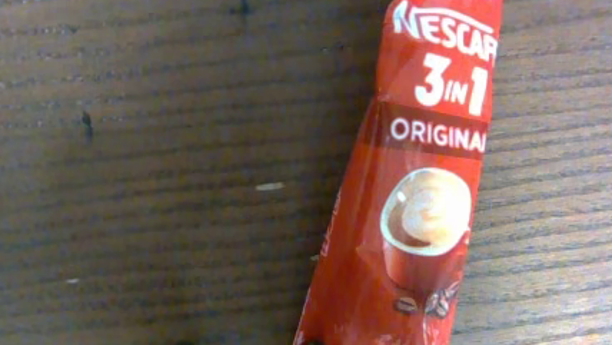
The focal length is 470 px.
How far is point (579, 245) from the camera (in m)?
0.101
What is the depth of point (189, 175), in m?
0.094
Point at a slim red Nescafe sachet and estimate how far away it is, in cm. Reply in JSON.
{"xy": [385, 287], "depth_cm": 8.7}
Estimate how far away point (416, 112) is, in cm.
8.4
